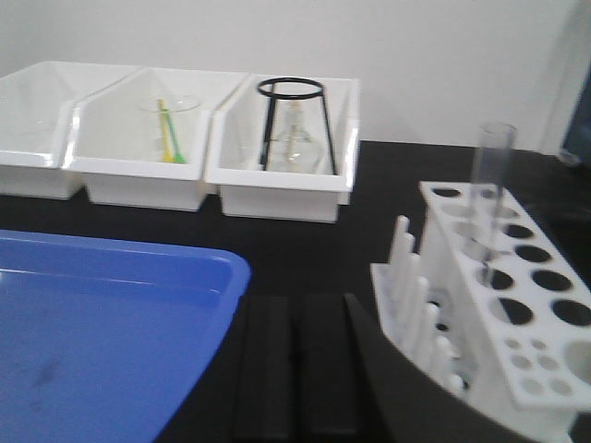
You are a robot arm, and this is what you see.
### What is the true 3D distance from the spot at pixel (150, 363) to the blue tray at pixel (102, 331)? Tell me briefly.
Roughly 2.2 inches.

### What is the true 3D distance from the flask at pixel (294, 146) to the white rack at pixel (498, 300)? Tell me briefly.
Roughly 13.9 inches.

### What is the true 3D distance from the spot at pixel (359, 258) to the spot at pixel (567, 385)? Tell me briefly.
Roughly 10.1 inches.

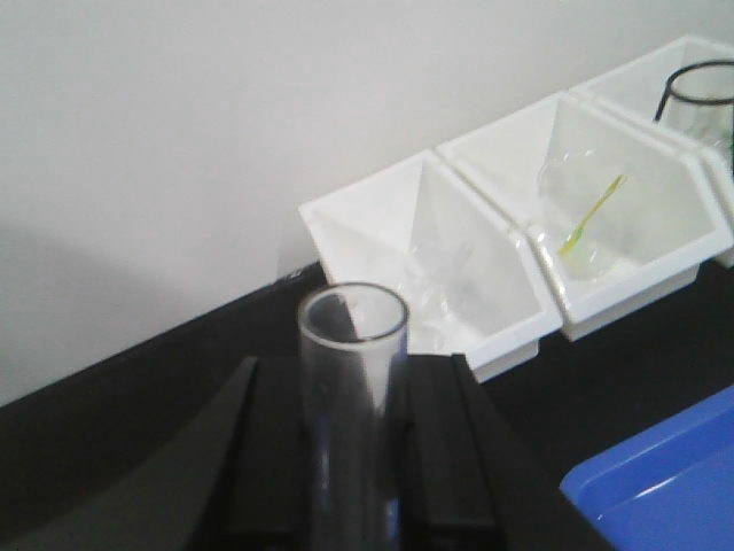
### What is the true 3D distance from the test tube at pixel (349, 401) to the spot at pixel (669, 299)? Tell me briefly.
Roughly 20.5 inches.

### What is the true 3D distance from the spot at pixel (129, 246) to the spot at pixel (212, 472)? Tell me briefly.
Roughly 23.1 inches.

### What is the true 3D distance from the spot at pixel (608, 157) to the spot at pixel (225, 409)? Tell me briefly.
Roughly 21.1 inches.

